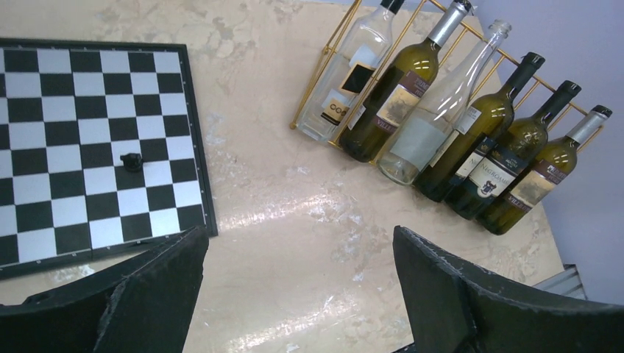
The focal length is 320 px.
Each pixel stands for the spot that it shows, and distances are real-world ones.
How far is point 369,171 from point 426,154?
0.112m

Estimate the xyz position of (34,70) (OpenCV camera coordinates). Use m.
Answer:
(-0.381, -0.147, 0.423)

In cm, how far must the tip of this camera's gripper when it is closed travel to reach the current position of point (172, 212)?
35.9

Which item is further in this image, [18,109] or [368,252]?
[368,252]

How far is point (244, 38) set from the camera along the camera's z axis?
57.7cm

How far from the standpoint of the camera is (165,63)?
49.2 cm

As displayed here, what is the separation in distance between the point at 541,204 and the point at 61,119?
3.276 feet

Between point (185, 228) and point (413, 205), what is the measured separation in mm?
425

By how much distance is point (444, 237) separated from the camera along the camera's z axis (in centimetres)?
64.8

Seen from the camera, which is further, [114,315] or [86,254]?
[86,254]

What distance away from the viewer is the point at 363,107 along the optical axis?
0.530 metres

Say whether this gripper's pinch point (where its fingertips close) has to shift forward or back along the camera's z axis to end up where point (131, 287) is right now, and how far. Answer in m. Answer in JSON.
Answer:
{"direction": "back", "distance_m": 0.068}

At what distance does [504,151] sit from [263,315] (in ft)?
1.632

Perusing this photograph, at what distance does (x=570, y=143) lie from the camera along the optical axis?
0.570 meters

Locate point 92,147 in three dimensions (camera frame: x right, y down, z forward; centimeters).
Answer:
(-30.7, -4.4, 42.7)

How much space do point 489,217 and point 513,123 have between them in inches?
7.68

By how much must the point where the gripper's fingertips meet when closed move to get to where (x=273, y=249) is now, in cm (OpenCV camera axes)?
(-6.2, 8.9, 36.2)

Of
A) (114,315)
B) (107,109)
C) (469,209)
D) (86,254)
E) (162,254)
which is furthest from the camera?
(469,209)

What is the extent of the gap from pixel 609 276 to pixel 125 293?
97.3 cm

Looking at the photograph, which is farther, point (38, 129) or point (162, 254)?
point (38, 129)

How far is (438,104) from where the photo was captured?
525mm

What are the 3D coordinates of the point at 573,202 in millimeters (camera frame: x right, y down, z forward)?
(616, 56, 749)

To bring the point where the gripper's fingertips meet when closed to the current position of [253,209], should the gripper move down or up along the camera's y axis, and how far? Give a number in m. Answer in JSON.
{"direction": "down", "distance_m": 0.025}

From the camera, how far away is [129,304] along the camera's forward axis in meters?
0.080

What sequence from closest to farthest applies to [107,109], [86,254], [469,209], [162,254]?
[162,254] < [86,254] < [107,109] < [469,209]

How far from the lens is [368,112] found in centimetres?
52.6

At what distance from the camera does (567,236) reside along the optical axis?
0.772 m
